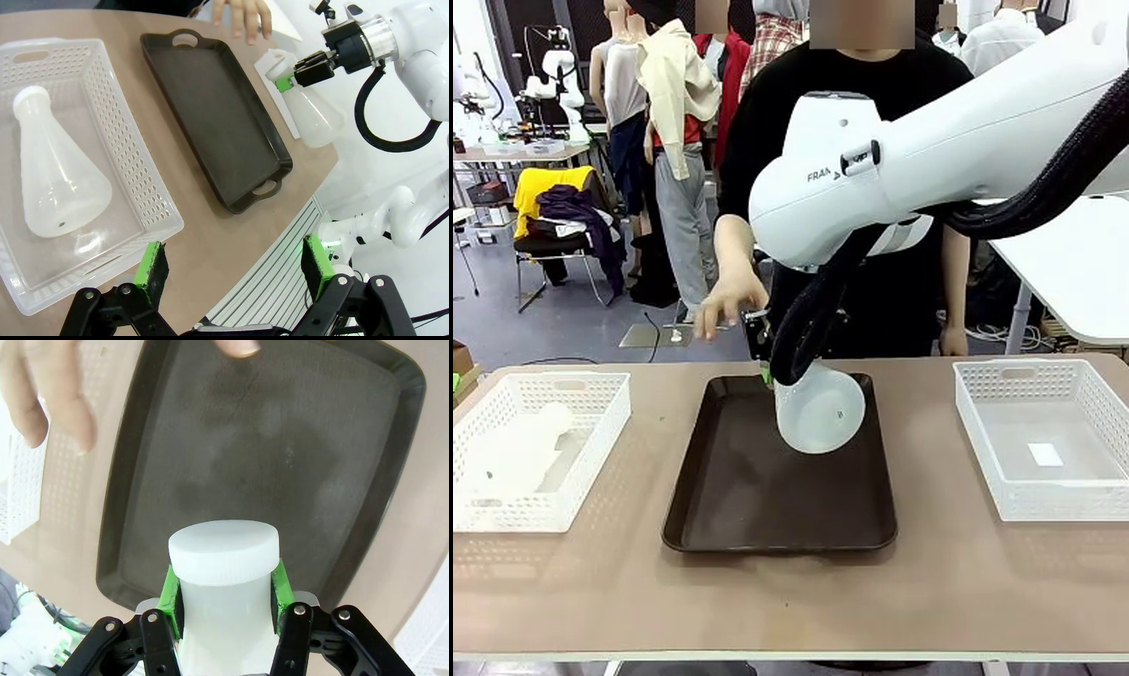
How far apart, point to point, are the surface at (172,434) and the surface at (441,582)? -> 37 centimetres.
How far back from the lens is the flask near (222,545)? -> 12 centimetres.
Quick one: depth of the surface at (413,536)? -> 27 centimetres.
Less than 21 centimetres between the lens and the surface at (83,649)? Reply YES or NO. -> YES.
